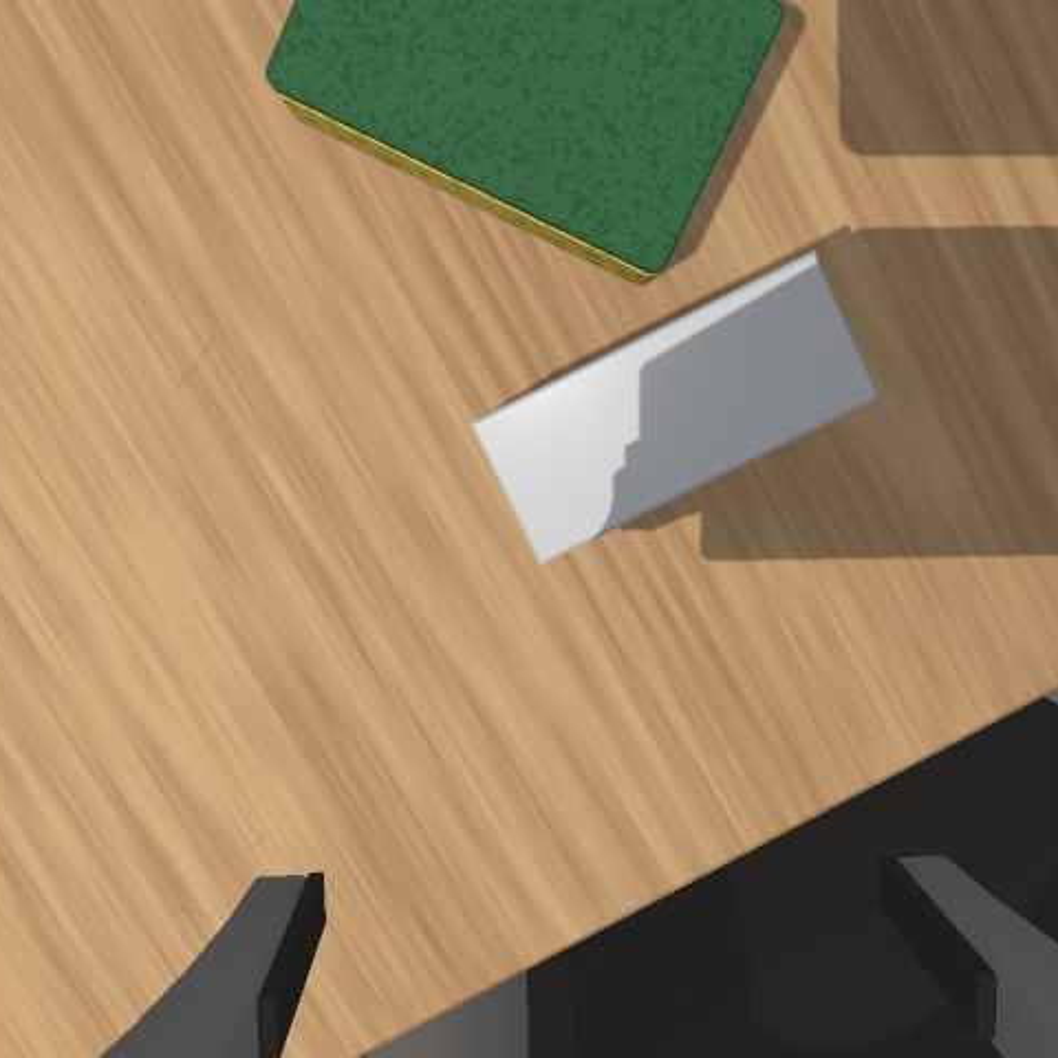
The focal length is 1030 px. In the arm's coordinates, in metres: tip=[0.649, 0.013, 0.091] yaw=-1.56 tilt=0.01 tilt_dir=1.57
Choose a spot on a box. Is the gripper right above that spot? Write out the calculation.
Box: pixel (677, 408)
Spot straight below the gripper: (556, 620)
Error right in the picture: about 0.022 m
Error up in the picture: about 0.051 m
Picture right, in the arm's axes = (cos(yaw), sin(yaw)) = (cos(-1.56), sin(-1.56)) = (0.011, -1.000)
Picture up, in the arm's axes = (-sin(yaw), cos(yaw)) = (1.000, 0.011)
Move = error right * picture right + error up * picture up = 0.022 * (0.011, -1.000) + 0.051 * (1.000, 0.011) = (0.051, -0.021) m
New position = tip + move = (0.649, 0.013) + (0.051, -0.021) = (0.700, -0.008) m
Length of the move = sqrt(0.051^2 + (-0.021)^2) = 0.055 m
Lined up (within 0.02 m)? 0.055 >= 0.02, so no
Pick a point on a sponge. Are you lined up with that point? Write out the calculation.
Sponge: pixel (536, 106)
Spot straight below the gripper: (556, 620)
Error right in the picture: about -0.004 m
Error up in the picture: about 0.112 m
Picture right, in the arm's axes = (cos(yaw), sin(yaw)) = (cos(-1.56), sin(-1.56)) = (0.011, -1.000)
Picture up, in the arm's axes = (-sin(yaw), cos(yaw)) = (1.000, 0.011)
Move = error right * picture right + error up * picture up = -0.004 * (0.011, -1.000) + 0.112 * (1.000, 0.011) = (0.112, 0.005) m
New position = tip + move = (0.649, 0.013) + (0.112, 0.005) = (0.761, 0.018) m
Length of the move = sqrt(0.112^2 + 0.005^2) = 0.112 m
Lined up (within 0.02 m)? 0.112 >= 0.02, so no
